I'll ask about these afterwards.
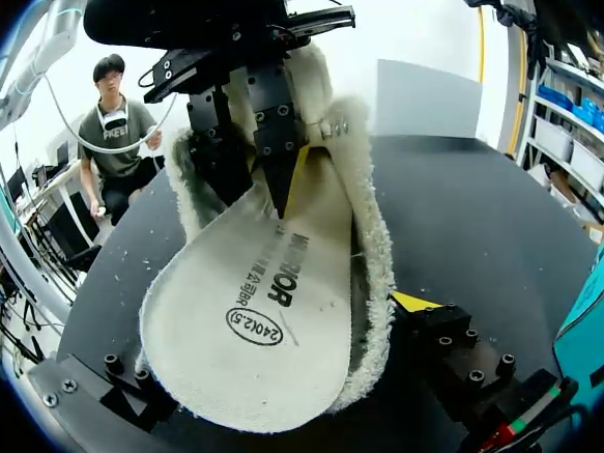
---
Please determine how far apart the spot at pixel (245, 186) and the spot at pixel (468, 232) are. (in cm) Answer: 18.5 centimetres
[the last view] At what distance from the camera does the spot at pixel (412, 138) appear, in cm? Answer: 33.6 centimetres
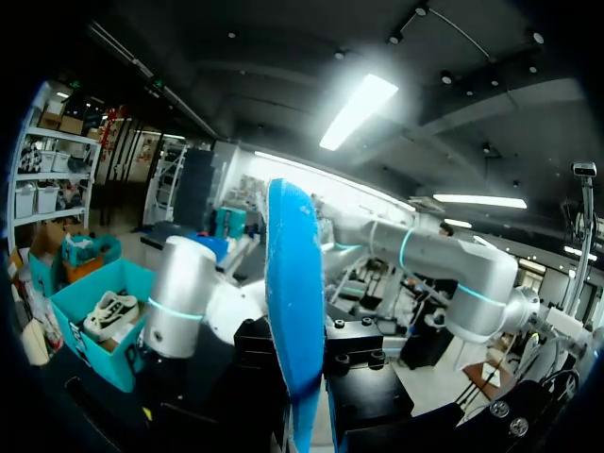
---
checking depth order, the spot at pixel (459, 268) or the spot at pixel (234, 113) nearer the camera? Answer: The spot at pixel (459, 268)
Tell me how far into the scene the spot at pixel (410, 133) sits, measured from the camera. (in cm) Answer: 214.5 centimetres
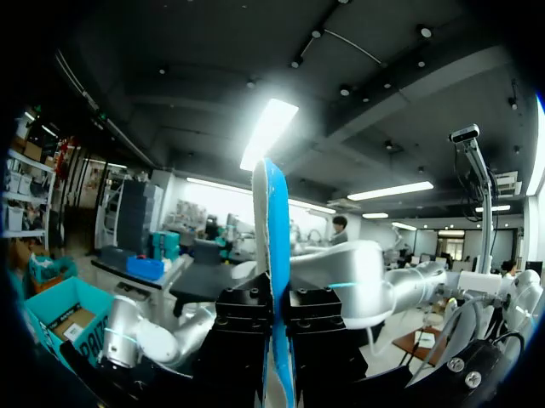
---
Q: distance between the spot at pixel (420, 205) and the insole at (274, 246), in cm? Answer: 647.8 centimetres
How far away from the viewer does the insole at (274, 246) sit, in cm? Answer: 9.3 centimetres
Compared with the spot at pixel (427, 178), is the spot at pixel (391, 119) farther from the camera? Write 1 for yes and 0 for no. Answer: 0
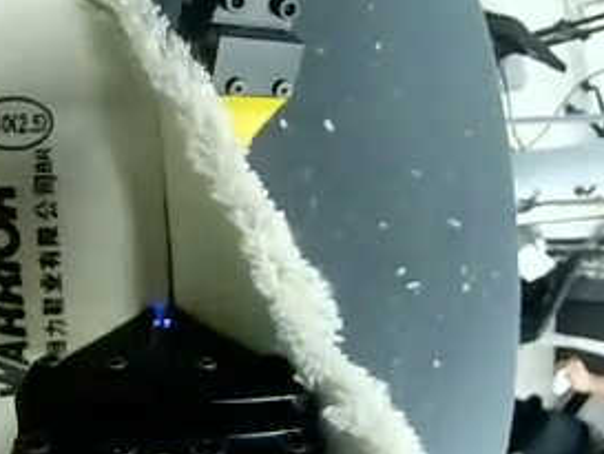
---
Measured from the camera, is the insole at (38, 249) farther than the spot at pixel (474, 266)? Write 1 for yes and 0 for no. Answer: 0
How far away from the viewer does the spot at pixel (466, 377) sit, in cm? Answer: 24.0 centimetres
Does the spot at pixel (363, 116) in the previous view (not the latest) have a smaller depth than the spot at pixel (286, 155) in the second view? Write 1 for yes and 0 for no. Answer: 1
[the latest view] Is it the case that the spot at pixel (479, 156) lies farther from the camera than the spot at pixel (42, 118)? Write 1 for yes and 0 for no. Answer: 1
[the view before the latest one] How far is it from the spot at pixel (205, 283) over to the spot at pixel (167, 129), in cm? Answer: 385.1 centimetres
